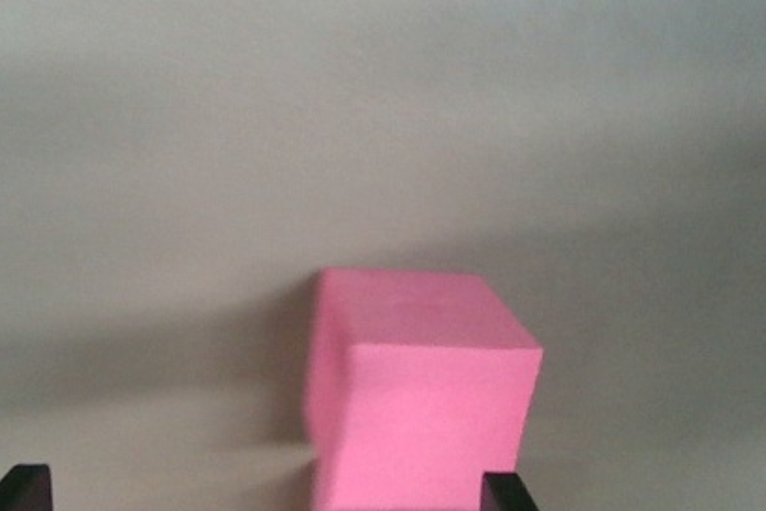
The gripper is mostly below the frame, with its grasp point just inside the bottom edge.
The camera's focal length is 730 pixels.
1. I want to know the distance between the gripper fingertips and the pink block located at (423,367). Use inches. Round it. Answer in JSON.
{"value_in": 3}
